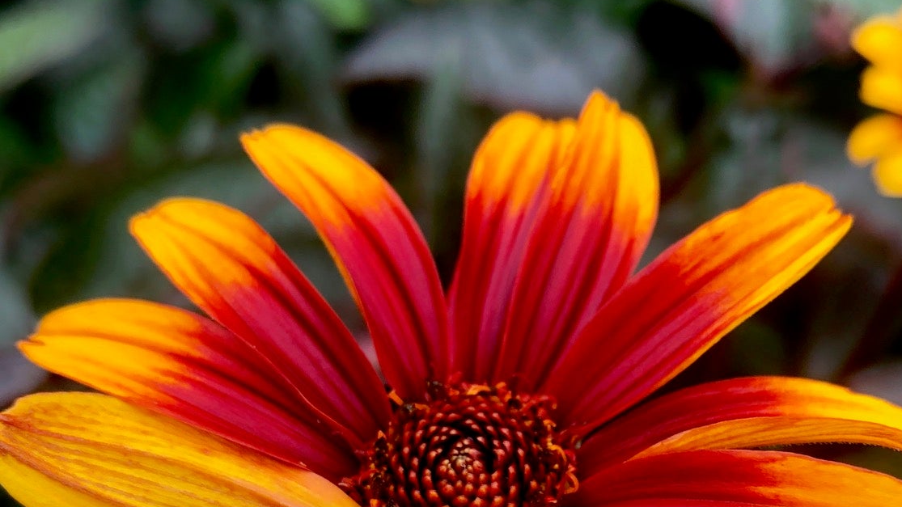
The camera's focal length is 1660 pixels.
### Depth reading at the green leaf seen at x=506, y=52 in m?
Approximately 0.201 m.

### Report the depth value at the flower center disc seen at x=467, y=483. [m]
It's roughly 0.136 m from the lens.

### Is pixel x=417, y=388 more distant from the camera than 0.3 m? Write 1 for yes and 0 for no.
0

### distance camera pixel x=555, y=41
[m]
Estimated at 0.203 m.

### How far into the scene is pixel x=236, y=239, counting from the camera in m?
It's about 0.132 m away.

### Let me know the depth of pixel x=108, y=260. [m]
Looks like 0.183 m.

